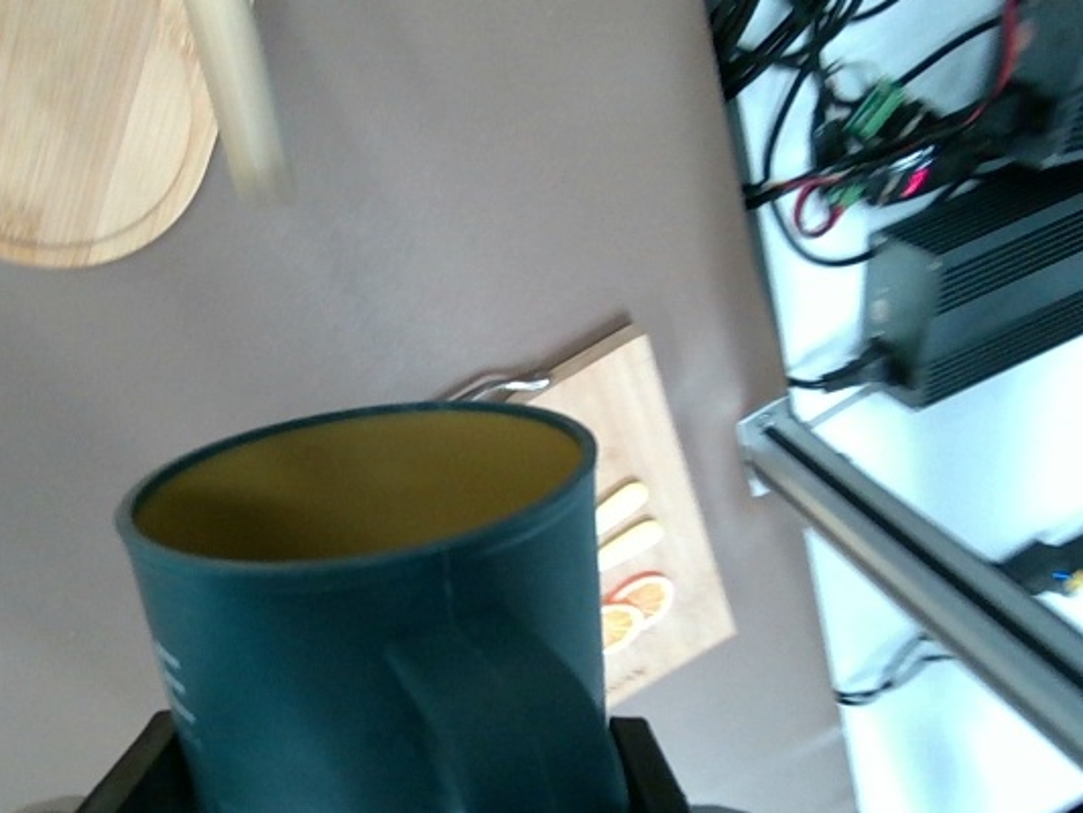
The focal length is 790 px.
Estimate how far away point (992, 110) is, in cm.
44.9
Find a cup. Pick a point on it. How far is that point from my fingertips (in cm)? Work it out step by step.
Where the fingertips would meet: pixel (401, 768), depth ≈ 16.4 cm
Cup: pixel (370, 582), depth ≈ 9.7 cm
Ahead = object depth - fingertip depth = 9.7 - 16.4 = -6.7 cm
Right of the fingertips ≈ 0.0 cm
Down from the fingertips ≈ -4.8 cm
Straight-line distance = √(ahead² + right² + down²) = √((-6.7)² + 0.0² + (-4.8)²) = 8.2 cm
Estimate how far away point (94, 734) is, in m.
0.51
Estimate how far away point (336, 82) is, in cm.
34.9
